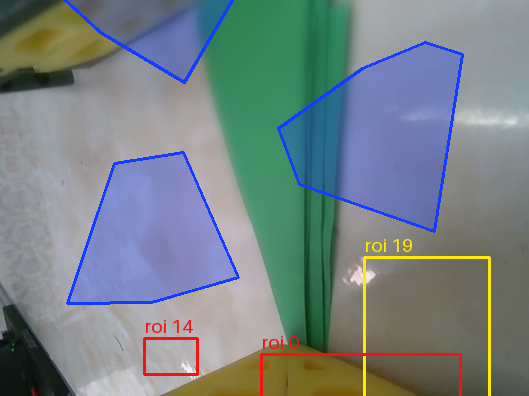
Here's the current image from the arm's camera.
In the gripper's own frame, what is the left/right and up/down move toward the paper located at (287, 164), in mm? 1 left and 49 up
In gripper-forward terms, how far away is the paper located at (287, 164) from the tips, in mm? 9
